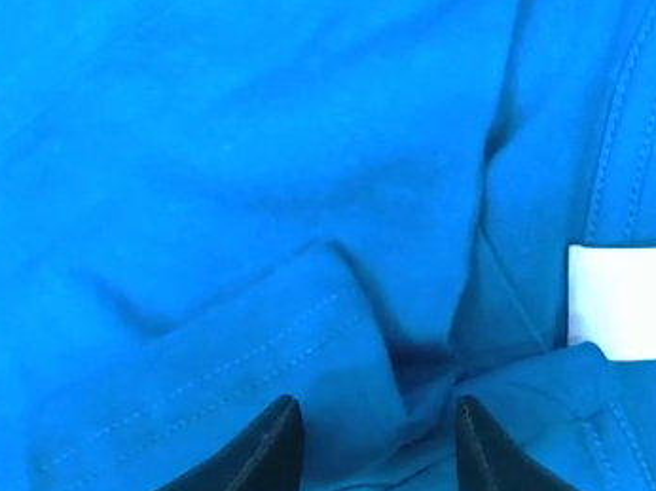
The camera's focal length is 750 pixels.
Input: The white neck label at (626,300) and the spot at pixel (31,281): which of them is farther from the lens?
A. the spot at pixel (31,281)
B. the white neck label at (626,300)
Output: A. the spot at pixel (31,281)
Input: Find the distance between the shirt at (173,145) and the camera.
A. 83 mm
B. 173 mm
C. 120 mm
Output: B. 173 mm
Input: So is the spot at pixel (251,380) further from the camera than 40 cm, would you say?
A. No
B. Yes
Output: A. No
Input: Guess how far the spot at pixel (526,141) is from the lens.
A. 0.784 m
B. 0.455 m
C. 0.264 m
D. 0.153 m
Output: D. 0.153 m
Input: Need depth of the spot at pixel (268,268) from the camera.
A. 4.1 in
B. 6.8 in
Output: B. 6.8 in
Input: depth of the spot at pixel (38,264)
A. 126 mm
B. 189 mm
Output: B. 189 mm
